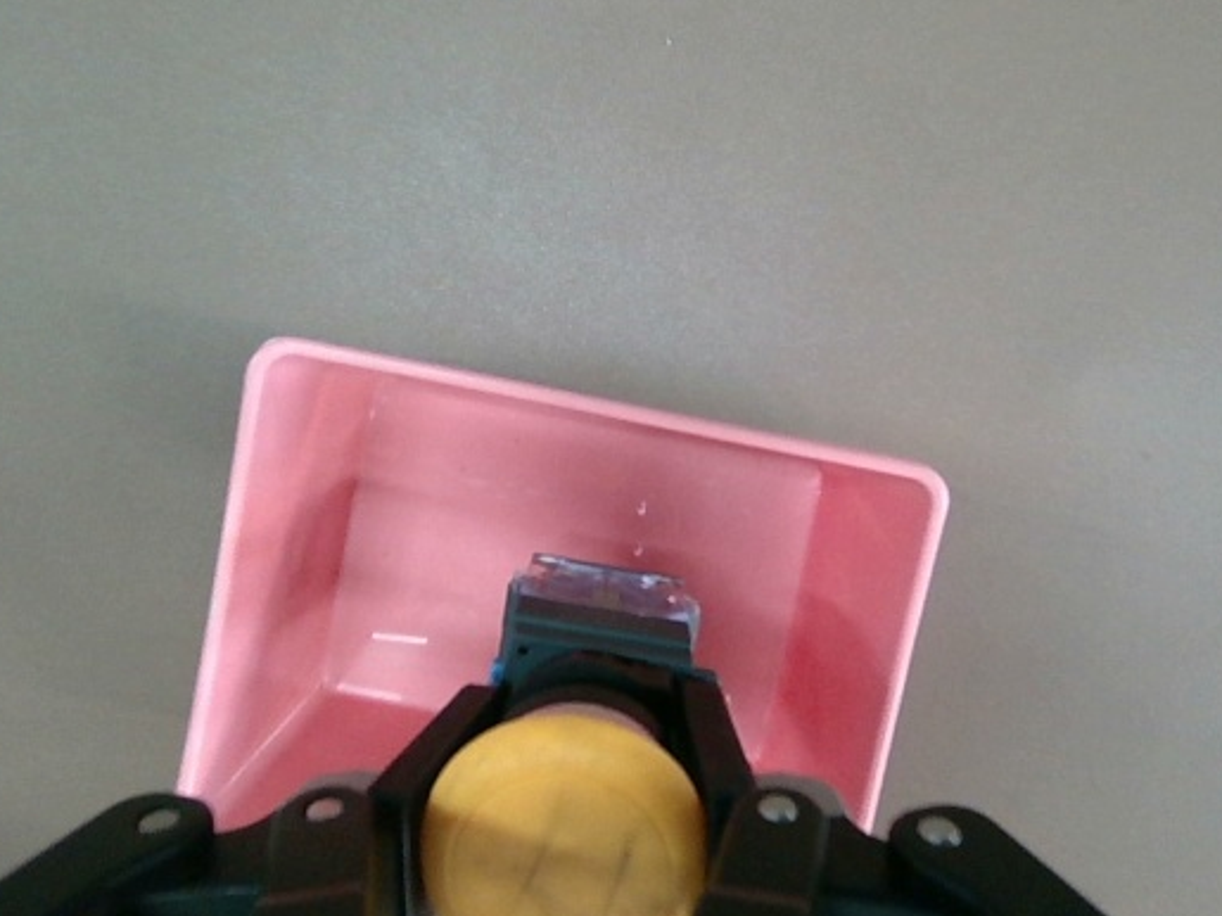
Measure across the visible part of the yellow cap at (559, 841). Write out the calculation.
True size ≈ 3.7 cm
Edges: (423, 841), (703, 841)
Size in the image = 703 - 423 = 280 px
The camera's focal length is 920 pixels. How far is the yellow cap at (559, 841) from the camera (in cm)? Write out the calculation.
Depth = focal length × true size / size in the image = 920 × 3.7 / 280 = 12.2 cm
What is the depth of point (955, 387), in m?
0.261
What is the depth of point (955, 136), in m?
0.255
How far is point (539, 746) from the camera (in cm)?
12.0
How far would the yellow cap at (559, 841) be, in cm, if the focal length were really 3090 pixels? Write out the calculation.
Depth = focal length × true size / size in the image = 3090 × 3.7 / 280 = 40.8 cm
